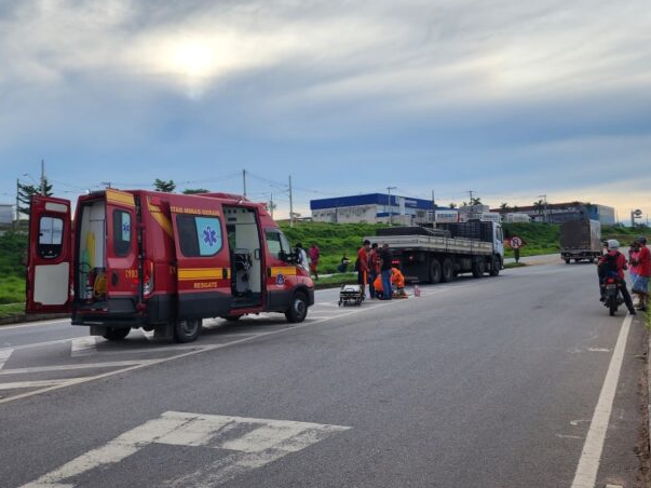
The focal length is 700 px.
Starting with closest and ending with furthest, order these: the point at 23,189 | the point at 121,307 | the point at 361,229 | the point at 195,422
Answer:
the point at 195,422 → the point at 121,307 → the point at 23,189 → the point at 361,229

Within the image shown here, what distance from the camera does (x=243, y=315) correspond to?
49.8 ft

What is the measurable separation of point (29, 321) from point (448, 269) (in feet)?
56.8

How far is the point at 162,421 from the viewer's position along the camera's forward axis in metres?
6.06

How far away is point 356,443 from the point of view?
5.48m

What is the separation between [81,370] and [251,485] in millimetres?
4912

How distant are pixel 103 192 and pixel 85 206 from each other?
2.38 feet

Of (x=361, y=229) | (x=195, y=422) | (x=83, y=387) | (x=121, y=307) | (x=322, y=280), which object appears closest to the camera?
(x=195, y=422)

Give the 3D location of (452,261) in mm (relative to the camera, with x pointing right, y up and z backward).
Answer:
(5283, -744, -29349)

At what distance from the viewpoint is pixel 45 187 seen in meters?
55.2

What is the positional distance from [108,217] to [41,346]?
267 cm

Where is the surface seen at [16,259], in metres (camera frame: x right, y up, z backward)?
(-16.12, -0.82, -36.14)

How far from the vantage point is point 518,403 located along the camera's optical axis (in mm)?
6860

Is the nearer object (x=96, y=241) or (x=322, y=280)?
(x=96, y=241)

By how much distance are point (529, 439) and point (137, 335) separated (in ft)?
27.6

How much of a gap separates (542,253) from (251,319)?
60.7 m

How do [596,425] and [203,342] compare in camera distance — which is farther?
[203,342]

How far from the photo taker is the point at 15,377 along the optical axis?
8.31 meters

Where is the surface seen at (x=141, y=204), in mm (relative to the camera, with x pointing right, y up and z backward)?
(-2836, 607, -10747)

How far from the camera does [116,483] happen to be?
4.54 m

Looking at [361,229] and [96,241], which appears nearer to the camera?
[96,241]

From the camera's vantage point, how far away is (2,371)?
8.72m

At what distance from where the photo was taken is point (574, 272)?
1249 inches
